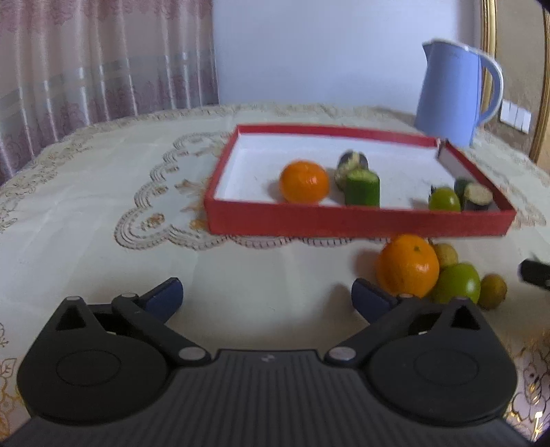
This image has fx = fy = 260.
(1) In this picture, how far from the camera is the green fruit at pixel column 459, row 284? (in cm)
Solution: About 12 cm.
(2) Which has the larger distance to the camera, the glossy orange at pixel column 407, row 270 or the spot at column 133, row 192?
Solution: The spot at column 133, row 192.
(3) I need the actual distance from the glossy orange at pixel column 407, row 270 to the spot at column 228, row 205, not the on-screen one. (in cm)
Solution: About 13 cm.
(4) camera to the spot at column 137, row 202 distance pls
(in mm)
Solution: About 244 mm.
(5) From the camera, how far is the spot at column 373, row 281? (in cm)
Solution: About 16 cm.
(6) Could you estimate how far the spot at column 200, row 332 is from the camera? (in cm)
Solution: About 13 cm.
